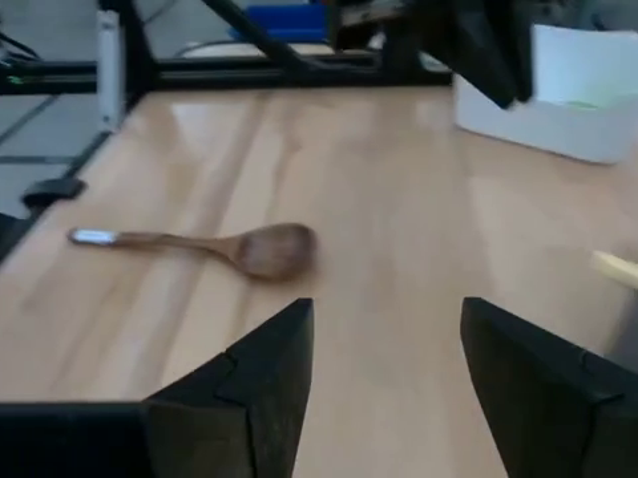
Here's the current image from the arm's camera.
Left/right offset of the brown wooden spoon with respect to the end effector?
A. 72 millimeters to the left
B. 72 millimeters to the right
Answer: A
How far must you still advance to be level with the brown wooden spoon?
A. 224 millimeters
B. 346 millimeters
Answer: A
